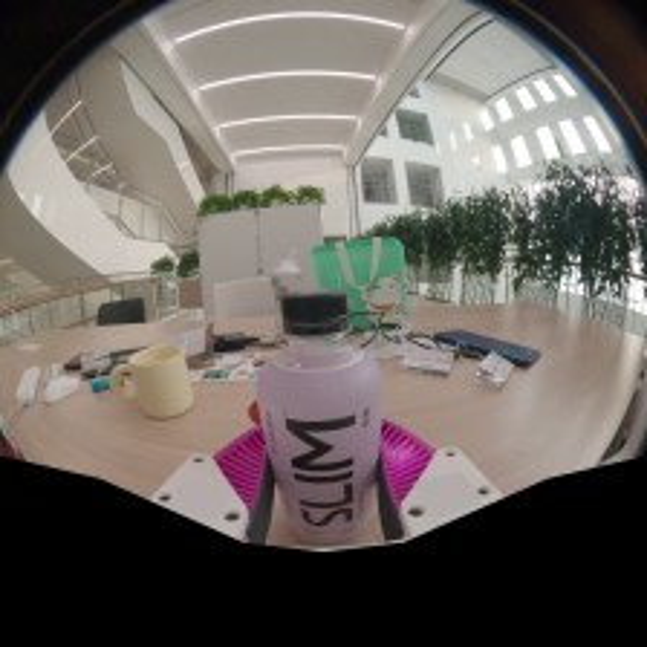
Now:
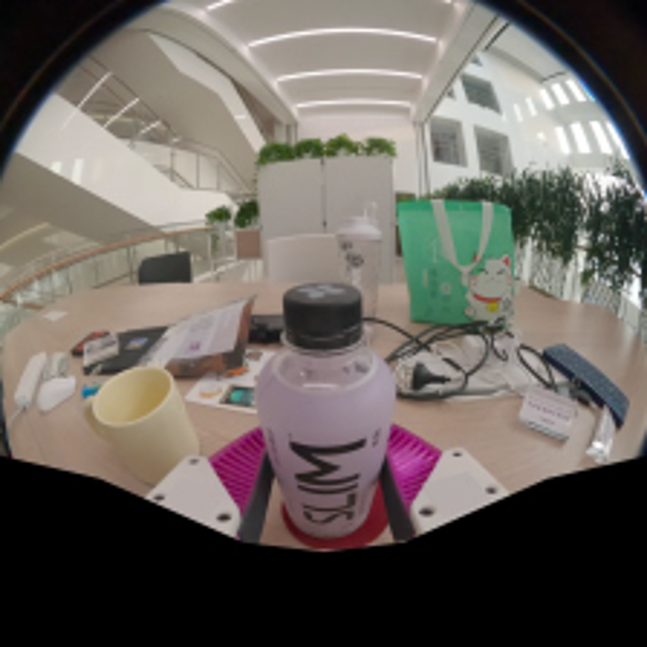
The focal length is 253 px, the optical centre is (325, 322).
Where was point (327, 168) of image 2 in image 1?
[261, 218]
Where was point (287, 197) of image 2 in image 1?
[225, 247]
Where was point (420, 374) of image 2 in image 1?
hidden
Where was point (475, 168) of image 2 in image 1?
[405, 204]
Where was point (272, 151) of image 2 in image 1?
[212, 203]
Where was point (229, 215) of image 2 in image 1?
[171, 265]
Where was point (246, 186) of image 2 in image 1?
[186, 237]
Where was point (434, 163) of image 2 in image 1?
[365, 204]
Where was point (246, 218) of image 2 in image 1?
[188, 268]
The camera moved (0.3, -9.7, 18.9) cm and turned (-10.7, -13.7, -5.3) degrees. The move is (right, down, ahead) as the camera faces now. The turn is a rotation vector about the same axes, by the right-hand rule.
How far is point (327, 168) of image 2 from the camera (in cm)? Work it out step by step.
Match in image 1: (261, 218)
Lens distortion: too large to triangulate
Depth by eye ~ 246.6 cm
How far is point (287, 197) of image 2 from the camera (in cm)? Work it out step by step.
Match in image 1: (225, 247)
Lens distortion: too large to triangulate
Depth by eye ~ 265.6 cm
